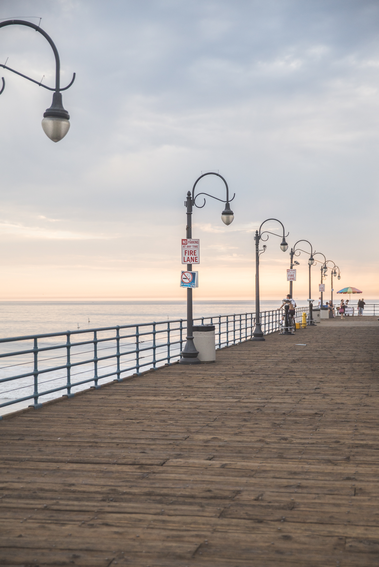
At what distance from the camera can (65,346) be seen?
32.1 feet

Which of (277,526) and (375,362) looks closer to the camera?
(277,526)

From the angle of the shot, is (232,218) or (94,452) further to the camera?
(232,218)

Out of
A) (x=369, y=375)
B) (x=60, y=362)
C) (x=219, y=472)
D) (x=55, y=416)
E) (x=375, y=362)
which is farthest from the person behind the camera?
(x=60, y=362)

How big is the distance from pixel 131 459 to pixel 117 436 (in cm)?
116

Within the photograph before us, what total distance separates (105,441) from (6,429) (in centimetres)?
172

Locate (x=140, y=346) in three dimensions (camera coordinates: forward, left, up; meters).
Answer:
(67.56, 6.05, -7.83)

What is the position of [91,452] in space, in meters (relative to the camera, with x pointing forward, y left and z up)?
(6.62, 1.19, -2.06)

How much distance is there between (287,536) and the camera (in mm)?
4234

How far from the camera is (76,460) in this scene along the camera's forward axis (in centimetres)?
627

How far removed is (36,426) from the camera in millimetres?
8062

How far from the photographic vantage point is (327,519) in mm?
4559

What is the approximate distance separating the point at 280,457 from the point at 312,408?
3219 millimetres

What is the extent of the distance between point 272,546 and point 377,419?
503cm

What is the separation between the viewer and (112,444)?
699 centimetres

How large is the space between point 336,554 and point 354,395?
7.23 metres

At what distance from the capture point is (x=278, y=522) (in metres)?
4.50

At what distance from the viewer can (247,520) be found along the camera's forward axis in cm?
454

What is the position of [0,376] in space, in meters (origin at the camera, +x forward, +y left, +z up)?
(39.00, 13.59, -6.65)

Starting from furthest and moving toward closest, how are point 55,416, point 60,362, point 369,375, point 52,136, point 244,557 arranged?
point 60,362 → point 369,375 → point 55,416 → point 52,136 → point 244,557

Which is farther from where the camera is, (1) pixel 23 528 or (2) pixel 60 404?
(2) pixel 60 404

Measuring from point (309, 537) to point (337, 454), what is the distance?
8.11ft

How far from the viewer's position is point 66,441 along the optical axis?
7125 millimetres
